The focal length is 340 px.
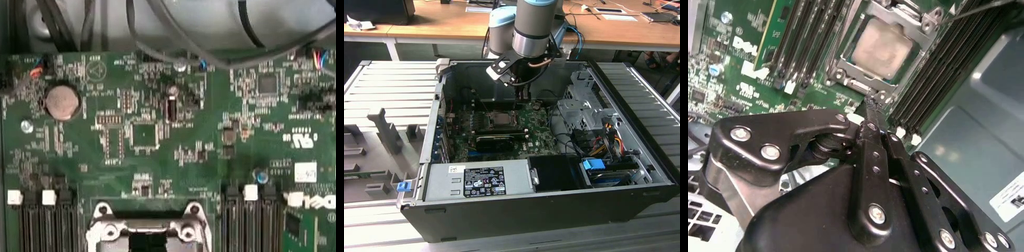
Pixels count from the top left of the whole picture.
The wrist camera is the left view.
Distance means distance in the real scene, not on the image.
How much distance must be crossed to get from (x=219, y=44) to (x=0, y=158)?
6.07 inches

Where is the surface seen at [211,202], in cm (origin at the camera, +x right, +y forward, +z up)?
(2.6, 21.4, -4.6)

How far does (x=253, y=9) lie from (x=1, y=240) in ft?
0.698

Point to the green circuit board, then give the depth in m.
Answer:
(140, 131), 0.208 m

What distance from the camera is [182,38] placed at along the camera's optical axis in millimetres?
156

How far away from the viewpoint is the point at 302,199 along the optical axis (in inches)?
7.70

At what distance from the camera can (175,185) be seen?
212 mm

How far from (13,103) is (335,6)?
19.5cm

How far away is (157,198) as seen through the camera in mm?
212

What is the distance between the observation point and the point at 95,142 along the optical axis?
20.7cm

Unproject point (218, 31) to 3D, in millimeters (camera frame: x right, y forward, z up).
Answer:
(32, 217, 59)

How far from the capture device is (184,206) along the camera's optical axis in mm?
213

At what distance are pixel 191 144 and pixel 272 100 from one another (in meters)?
0.055

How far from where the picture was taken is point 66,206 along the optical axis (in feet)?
0.668

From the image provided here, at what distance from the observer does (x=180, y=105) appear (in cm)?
20.8
